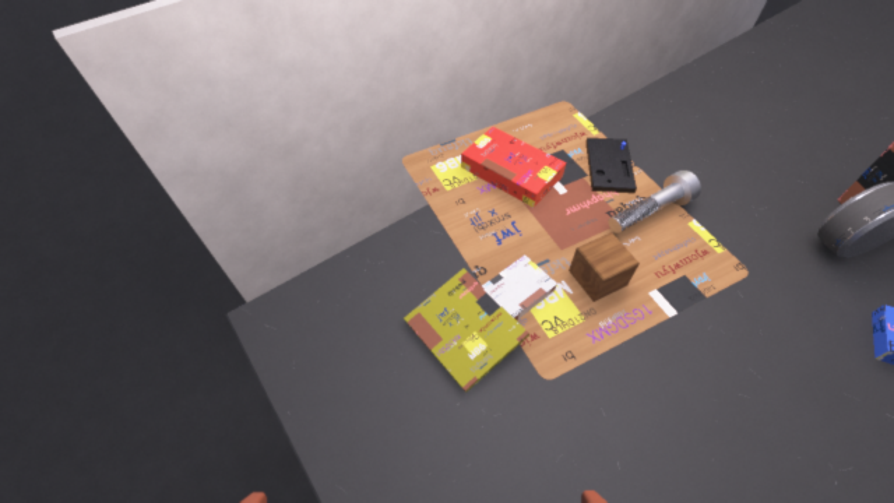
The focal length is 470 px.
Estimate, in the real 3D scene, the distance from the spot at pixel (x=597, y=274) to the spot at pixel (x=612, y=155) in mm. approx. 214 millimetres
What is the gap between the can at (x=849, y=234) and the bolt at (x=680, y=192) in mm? approx. 120 millimetres
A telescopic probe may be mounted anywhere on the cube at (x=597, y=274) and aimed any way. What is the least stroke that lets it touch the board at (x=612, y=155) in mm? approx. 98 millimetres
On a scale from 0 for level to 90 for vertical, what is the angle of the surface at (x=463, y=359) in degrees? approx. 12°
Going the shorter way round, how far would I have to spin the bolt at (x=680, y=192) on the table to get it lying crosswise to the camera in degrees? approx. 32°
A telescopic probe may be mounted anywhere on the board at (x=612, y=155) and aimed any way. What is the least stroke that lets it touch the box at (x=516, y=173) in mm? approx. 34 millimetres
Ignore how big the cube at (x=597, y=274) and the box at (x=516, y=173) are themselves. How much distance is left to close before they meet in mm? approx. 93 millimetres
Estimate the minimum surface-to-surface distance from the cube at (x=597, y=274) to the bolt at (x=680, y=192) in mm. approx. 29 millimetres
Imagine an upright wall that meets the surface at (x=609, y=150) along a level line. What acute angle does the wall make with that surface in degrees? approx. 90°
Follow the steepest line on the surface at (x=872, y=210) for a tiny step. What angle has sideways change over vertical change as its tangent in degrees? approx. 48°
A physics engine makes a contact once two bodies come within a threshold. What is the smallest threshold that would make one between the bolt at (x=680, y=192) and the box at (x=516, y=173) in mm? approx. 82 millimetres
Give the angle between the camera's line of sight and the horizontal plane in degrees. approx. 54°
